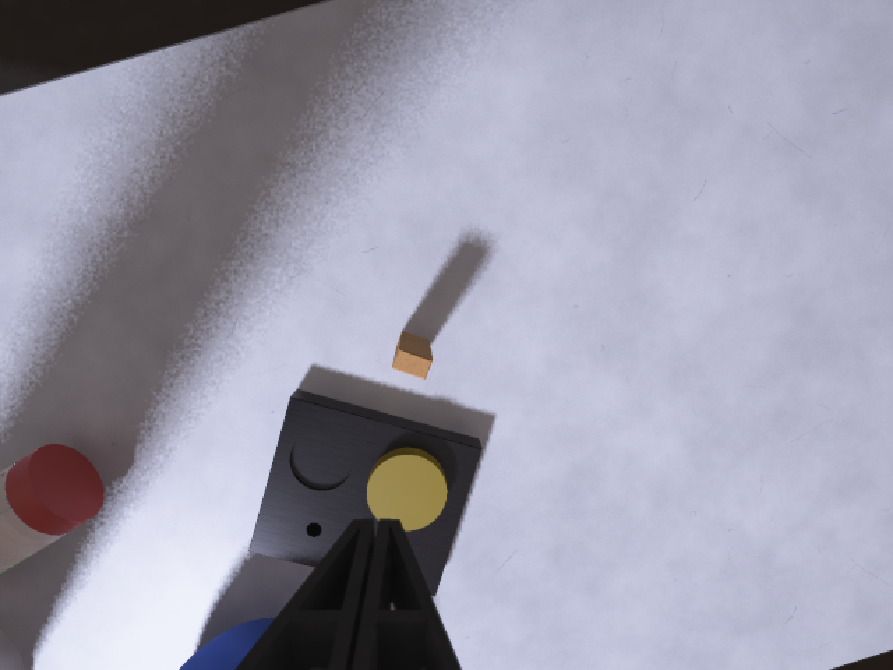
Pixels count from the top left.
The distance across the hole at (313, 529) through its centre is 0.009 meters.
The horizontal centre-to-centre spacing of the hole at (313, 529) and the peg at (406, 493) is 0.063 meters.
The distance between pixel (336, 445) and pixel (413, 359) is 0.093 meters.
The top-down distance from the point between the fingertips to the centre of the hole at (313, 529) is 0.127 meters.
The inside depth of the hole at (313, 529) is 0.011 meters.
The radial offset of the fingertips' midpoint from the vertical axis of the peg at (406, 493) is 0.086 meters.
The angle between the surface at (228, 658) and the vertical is 3 degrees.
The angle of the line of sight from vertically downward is 9 degrees.
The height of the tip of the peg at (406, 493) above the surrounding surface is 0.012 meters.
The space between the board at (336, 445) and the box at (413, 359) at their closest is 0.041 meters.
